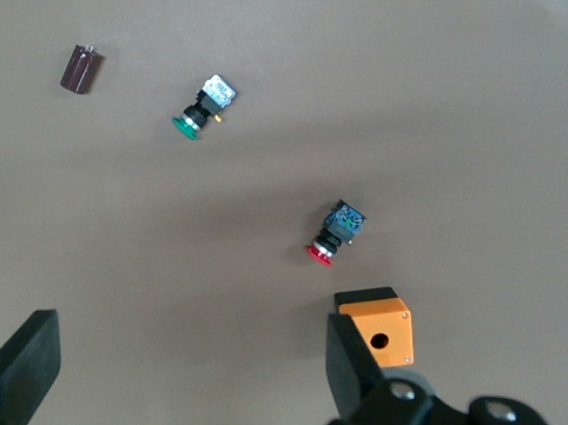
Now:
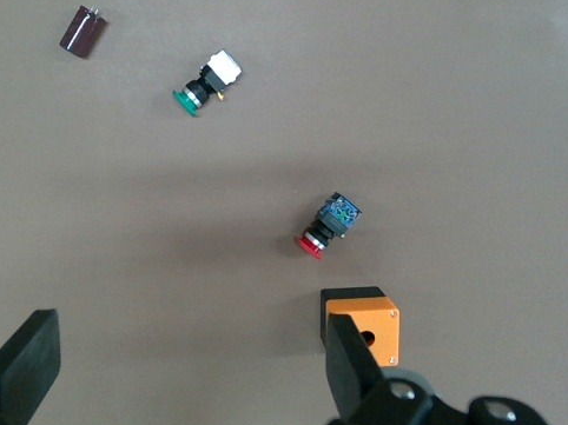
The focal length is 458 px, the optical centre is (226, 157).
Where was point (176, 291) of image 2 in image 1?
[194, 305]
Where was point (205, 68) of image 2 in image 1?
[201, 93]
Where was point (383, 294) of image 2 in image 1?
[395, 295]
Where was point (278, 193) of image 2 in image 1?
[284, 205]
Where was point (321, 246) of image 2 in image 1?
[329, 254]
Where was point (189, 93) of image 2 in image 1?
[187, 119]
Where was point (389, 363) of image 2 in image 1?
[404, 363]
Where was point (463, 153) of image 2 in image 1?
[466, 150]
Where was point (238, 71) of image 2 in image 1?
[233, 93]
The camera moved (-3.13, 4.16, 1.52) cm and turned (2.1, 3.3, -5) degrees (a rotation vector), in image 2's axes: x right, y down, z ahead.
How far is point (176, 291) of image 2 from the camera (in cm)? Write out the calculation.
In image 1: (194, 305)
Lens distortion: small
With the camera's turn undone = (194, 305) rotated by (-2.1, -3.3, 5) degrees = (153, 320)
Disparity in y = 320 - 291 = 29 px
Pixels from centre = 320 - 157 = 163 px
Depth = (focal length * move down - pixels from centre * move ahead) / disparity = (458 * 4.16 - 163 * 1.52) / 29 = (1905.28 - 247.76) / 29 = 1657.52 / 29 = 57.2 cm
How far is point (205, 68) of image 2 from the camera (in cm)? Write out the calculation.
In image 1: (201, 93)
Lens distortion: small
With the camera's turn undone = (201, 93) rotated by (-2.1, -3.3, 5) degrees = (180, 107)
Disparity in y = 107 - 68 = 39 px
Pixels from centre = 107 - 157 = -50 px
Depth = (focal length * move down - pixels from centre * move ahead) / disparity = (458 * 4.16 - (-50) * 1.52) / 39 = (1905.28 - (-76)) / 39 = 1981.28 / 39 = 50.8 cm
